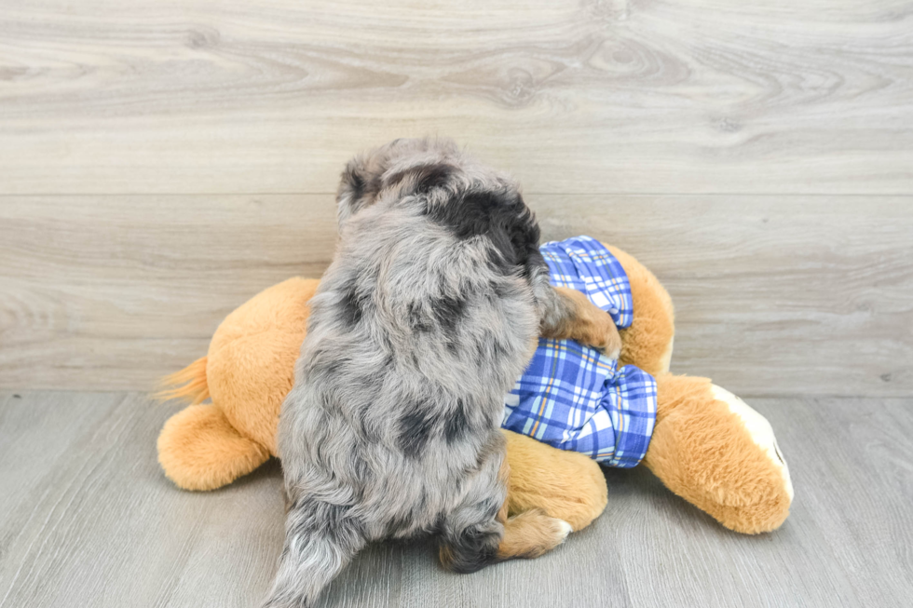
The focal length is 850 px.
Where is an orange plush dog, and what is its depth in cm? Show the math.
Location: (540, 475)
Endpoints: (168, 382), (778, 452)
Apparent size = √((778 − 168)² + (452 − 382)²) = 614 px
Actual size ≈ 39.0 cm
Distance = focal length × actual size / apparent size = 850 × 39.0 / 614 = 54.0 cm
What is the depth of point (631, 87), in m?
0.575
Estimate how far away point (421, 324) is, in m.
0.443
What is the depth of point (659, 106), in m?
0.579
